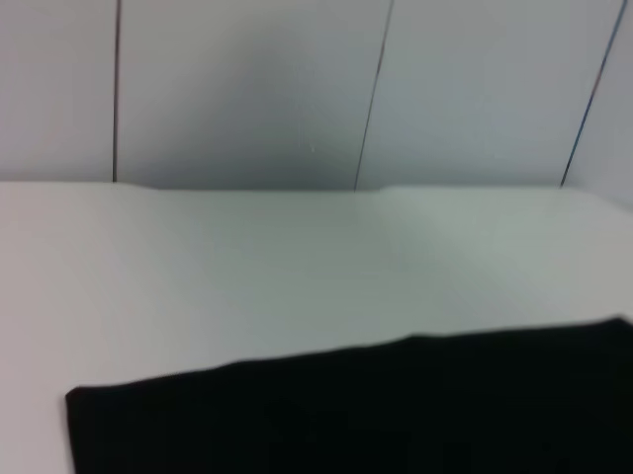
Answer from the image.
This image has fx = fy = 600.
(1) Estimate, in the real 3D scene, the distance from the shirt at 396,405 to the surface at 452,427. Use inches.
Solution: 1.6 inches
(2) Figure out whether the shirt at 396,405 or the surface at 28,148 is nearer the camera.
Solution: the shirt at 396,405
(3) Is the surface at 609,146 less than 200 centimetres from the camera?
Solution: yes
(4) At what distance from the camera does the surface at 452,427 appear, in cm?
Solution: 41.5 centimetres
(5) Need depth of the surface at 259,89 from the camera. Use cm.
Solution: 76.4 centimetres
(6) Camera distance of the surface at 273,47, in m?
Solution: 0.744 metres
